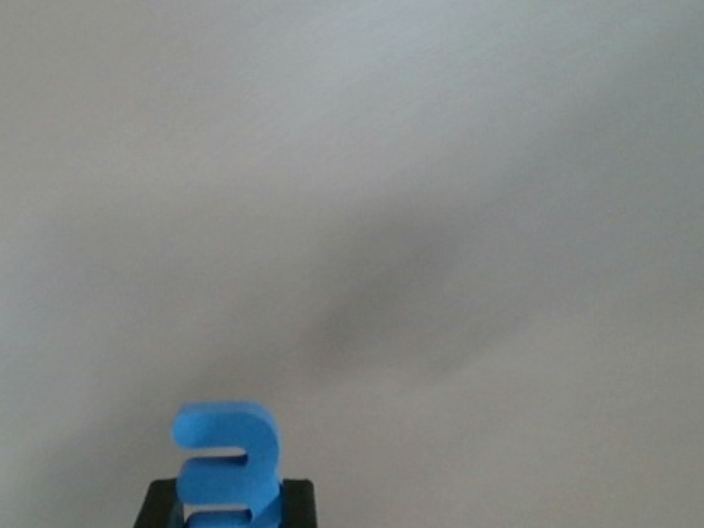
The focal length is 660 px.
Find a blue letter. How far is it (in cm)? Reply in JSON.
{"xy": [227, 479], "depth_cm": 14.8}
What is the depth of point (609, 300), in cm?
20.9
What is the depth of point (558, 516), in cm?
22.4
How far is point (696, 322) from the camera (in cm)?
21.0
